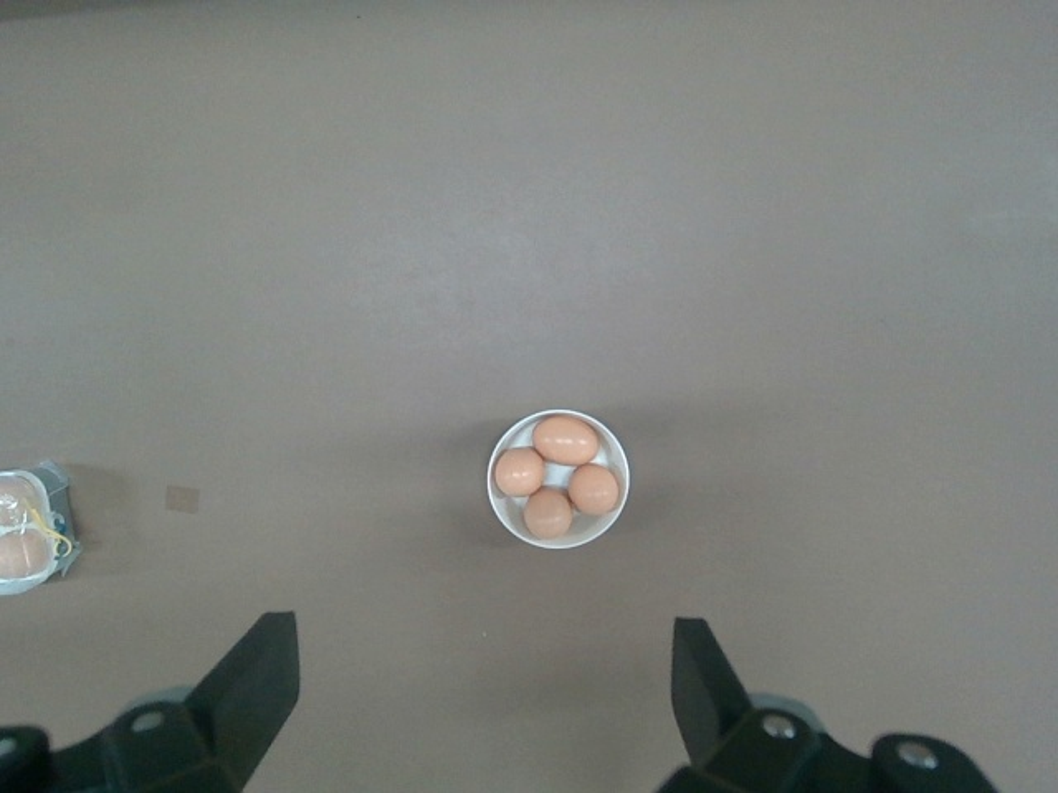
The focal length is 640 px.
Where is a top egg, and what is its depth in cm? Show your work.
Position in the image: (564, 438)
Endpoints: (533, 440), (597, 440)
Size in the image = 597 − 533 = 64 px
True size ≈ 5.5 cm
Depth = focal length × true size ÷ size in the image = 640 × 5.5 ÷ 64 = 55.0 cm
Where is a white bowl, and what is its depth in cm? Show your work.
Position in the image: (586, 527)
Endpoints: (486, 479), (629, 479)
Size in the image = 629 − 486 = 143 px
True size ≈ 12.1 cm
Depth = focal length × true size ÷ size in the image = 640 × 12.1 ÷ 143 = 54.2 cm
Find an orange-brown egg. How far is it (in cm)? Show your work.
Position in the image: (549, 512)
Endpoints: (537, 493), (558, 536)
Size in the image = √((558 − 537)² + (536 − 493)²) = 48 px
True size ≈ 4.0 cm
Depth = focal length × true size ÷ size in the image = 640 × 4.0 ÷ 48 = 53.3 cm
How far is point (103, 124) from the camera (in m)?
0.544
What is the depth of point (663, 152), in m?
0.556
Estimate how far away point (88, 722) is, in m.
0.601
